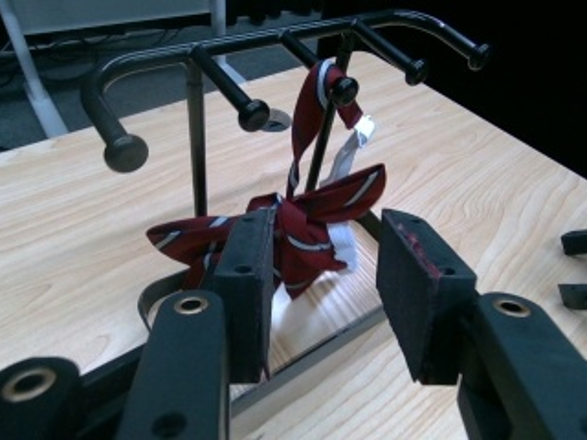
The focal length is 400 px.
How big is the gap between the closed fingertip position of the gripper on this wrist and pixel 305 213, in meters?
0.100

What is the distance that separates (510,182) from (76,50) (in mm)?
1914

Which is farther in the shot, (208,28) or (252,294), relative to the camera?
(208,28)

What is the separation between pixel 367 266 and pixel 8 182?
0.327 m

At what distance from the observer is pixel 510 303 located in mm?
70

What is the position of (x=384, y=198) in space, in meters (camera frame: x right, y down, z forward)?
(0.090, -0.021, 0.398)

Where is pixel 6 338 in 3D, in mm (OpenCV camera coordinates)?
(-192, 79, 262)

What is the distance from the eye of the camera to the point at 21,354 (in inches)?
10.07

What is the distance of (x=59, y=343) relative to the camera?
264 mm

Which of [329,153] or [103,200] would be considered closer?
[103,200]

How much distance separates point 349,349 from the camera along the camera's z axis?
287mm

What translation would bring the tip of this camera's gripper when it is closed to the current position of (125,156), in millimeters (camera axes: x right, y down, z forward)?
(-60, -27, 8)

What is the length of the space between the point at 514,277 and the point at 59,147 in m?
0.446

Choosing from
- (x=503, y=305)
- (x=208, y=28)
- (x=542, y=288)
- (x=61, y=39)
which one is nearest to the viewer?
(x=503, y=305)

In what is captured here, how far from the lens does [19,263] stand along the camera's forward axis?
300 mm

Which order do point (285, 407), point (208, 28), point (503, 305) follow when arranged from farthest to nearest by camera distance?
point (208, 28), point (285, 407), point (503, 305)

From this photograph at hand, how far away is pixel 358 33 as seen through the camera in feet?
0.667

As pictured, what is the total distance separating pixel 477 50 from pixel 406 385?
21.3 cm

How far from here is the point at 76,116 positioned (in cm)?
144.4

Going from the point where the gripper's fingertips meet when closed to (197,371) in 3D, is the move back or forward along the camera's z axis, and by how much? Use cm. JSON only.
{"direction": "back", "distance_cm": 5.9}

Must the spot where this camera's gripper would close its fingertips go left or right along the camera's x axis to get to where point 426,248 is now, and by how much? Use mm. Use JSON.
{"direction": "right", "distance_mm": 20}

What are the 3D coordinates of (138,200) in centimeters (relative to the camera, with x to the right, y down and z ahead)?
(-14.0, -1.7, 35.8)

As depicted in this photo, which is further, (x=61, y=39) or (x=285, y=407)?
(x=61, y=39)

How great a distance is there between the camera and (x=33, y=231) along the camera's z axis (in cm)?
32.1

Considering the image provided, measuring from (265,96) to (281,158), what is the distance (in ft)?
0.403

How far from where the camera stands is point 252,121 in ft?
0.473

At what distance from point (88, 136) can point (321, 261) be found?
31.4cm
